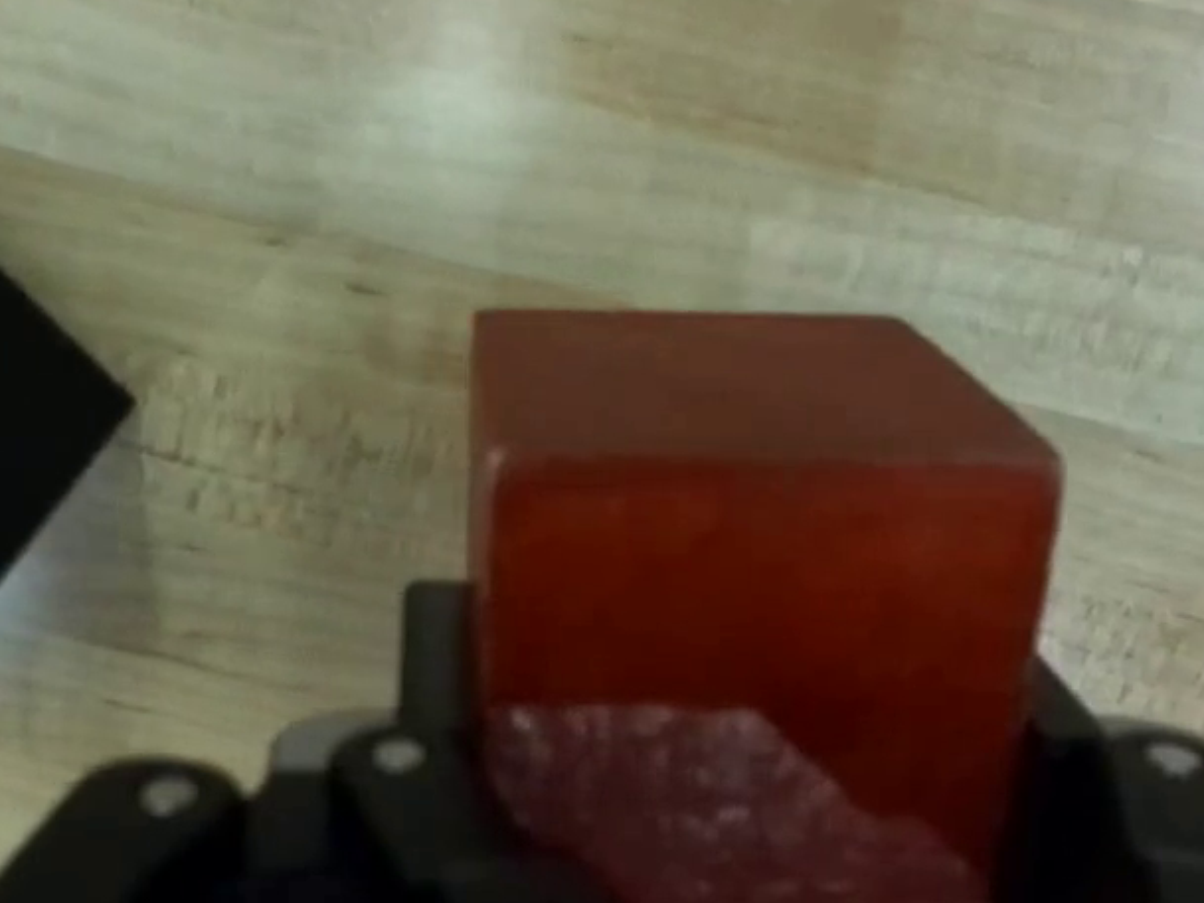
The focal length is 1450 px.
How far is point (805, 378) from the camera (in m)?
0.144
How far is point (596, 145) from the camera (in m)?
0.207
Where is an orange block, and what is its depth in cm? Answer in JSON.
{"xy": [764, 498], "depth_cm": 12.1}
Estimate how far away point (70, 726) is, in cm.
25.0
